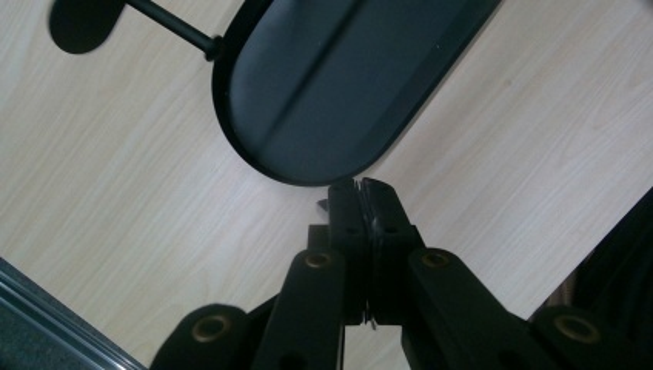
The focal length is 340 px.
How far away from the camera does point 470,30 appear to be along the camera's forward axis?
270mm

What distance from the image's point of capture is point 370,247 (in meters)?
0.08

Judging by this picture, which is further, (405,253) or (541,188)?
(541,188)

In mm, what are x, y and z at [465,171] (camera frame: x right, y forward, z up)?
(119, 285, 11)

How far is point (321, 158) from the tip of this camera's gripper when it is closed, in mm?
177

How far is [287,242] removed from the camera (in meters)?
0.30

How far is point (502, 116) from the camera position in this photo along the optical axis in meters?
0.28

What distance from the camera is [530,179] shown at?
0.28m

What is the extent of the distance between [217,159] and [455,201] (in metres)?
0.21

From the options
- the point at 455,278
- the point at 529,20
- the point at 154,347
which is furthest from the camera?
the point at 154,347

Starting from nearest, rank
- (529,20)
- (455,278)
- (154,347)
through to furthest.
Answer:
(455,278), (529,20), (154,347)

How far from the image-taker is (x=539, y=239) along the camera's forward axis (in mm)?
288

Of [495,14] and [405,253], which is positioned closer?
[405,253]

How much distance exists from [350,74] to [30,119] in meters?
0.28

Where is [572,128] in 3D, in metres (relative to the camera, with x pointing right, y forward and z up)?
(0.205, 0.278, 0.047)

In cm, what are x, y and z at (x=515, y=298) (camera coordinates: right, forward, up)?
(16.7, 29.4, -10.0)

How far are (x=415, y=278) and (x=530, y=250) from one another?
0.900 ft

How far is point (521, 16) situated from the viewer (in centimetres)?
27.0

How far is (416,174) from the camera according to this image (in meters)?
0.29

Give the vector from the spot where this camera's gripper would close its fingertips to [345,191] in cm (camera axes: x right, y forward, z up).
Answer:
(-0.3, 0.6, 0.5)

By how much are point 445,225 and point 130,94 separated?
0.30 meters

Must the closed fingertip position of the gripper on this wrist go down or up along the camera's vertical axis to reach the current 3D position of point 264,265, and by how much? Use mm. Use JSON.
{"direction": "down", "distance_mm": 65}

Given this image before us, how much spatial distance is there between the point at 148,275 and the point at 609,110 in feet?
1.39

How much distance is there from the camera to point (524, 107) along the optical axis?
277 mm

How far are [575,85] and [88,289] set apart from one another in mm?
464

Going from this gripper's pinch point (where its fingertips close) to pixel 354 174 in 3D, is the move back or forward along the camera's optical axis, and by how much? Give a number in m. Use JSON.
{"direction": "forward", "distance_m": 0.173}

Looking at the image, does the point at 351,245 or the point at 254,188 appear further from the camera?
the point at 254,188
